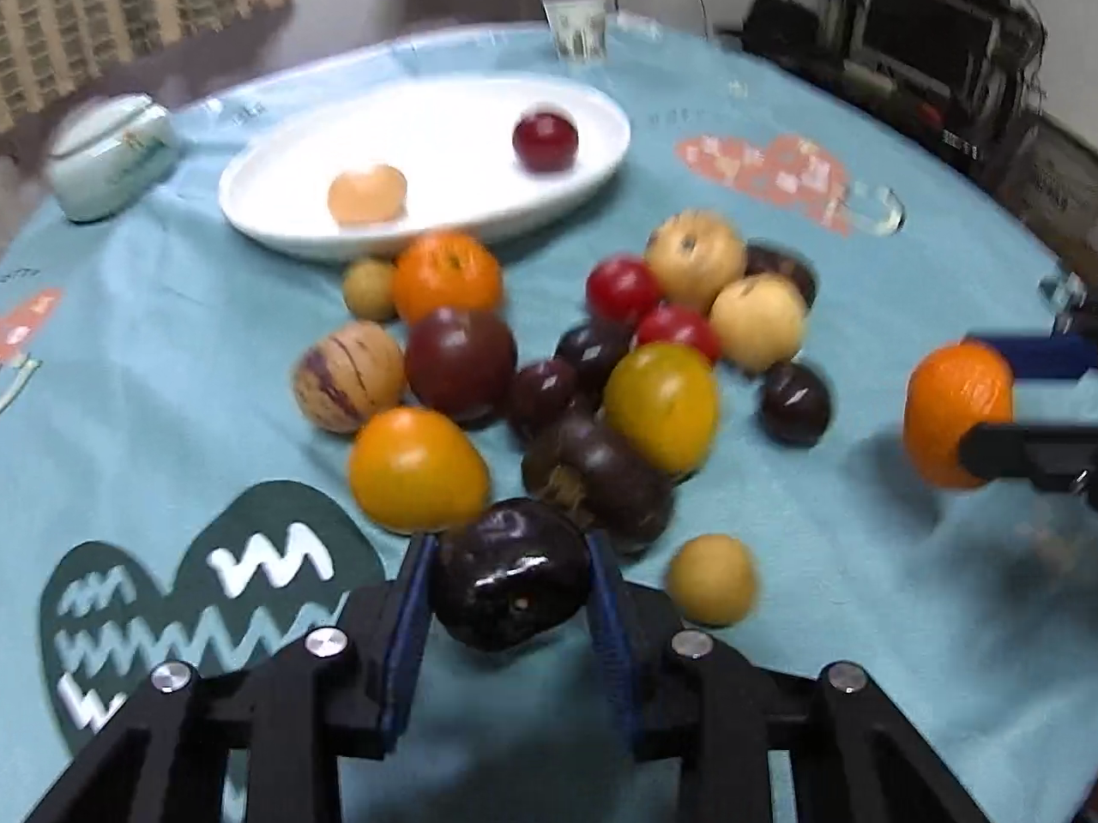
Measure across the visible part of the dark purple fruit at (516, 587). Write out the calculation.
True size ≈ 2.9 cm
Edge pixels: (479, 517), (541, 634)
Size in the image = √((541 − 479)² + (634 − 517)²) = 132 px
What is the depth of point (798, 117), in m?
0.378
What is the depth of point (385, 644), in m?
0.080
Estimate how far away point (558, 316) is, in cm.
21.9
